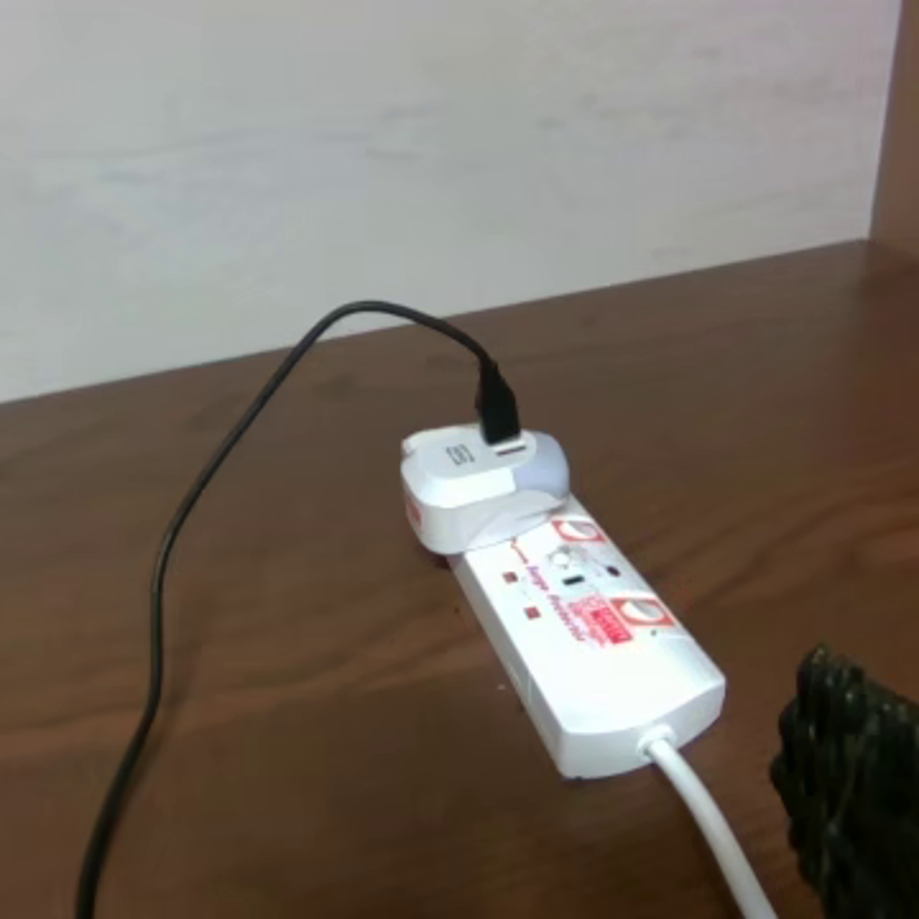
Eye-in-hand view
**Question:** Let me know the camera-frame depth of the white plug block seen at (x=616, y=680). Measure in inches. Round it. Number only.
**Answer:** 11

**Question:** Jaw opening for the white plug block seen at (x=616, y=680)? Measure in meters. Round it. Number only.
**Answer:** 0.06

